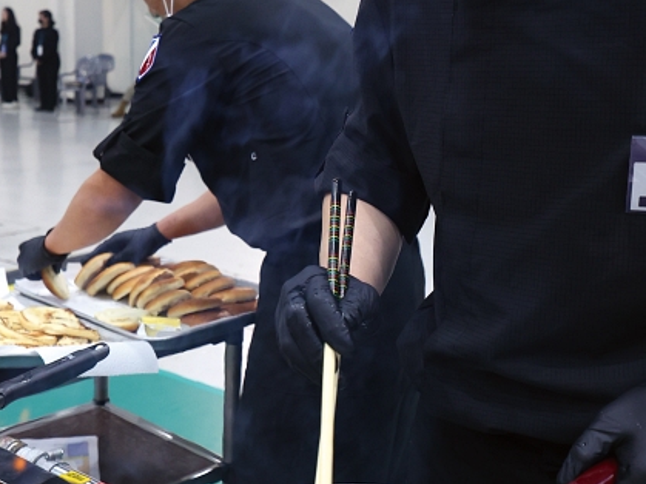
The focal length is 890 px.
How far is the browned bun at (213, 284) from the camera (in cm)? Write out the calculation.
Edges: (189, 280), (240, 287)
True size ≈ 13.4 cm
Apparent size = √((240 - 189)² + (287 - 280)²) = 51 px
Distance from the camera = focal length · true size / apparent size = 890 · 13.4 / 51 = 233.8 cm
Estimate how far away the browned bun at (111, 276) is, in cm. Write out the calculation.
Edges: (88, 295), (133, 263)
True size ≈ 13.8 cm
Apparent size = √((133 - 88)² + (295 - 263)²) = 55 px
Distance from the camera = focal length · true size / apparent size = 890 · 13.8 / 55 = 223.3 cm
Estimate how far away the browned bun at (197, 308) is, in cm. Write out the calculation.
Edges: (165, 314), (222, 303)
True size ≈ 13.8 cm
Apparent size = √((222 - 165)² + (314 - 303)²) = 58 px
Distance from the camera = focal length · true size / apparent size = 890 · 13.8 / 58 = 211.8 cm
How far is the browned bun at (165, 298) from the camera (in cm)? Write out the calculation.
Edges: (146, 312), (183, 288)
True size ≈ 10.5 cm
Apparent size = √((183 - 146)² + (312 - 288)²) = 44 px
Distance from the camera = focal length · true size / apparent size = 890 · 10.5 / 44 = 212.4 cm
